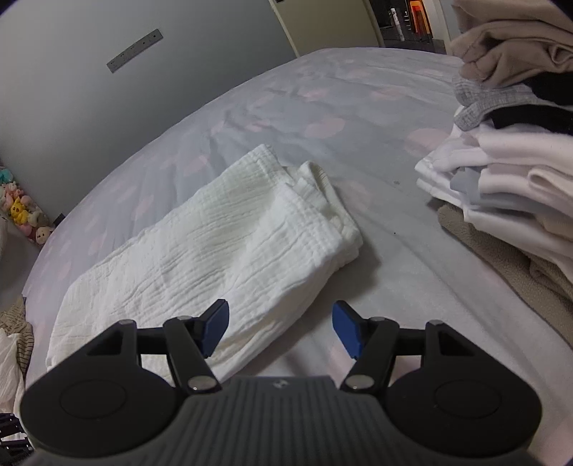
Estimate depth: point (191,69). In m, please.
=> 1.40 m
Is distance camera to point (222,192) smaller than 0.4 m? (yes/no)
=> yes
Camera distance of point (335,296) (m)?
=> 0.20 m
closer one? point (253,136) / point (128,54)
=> point (253,136)
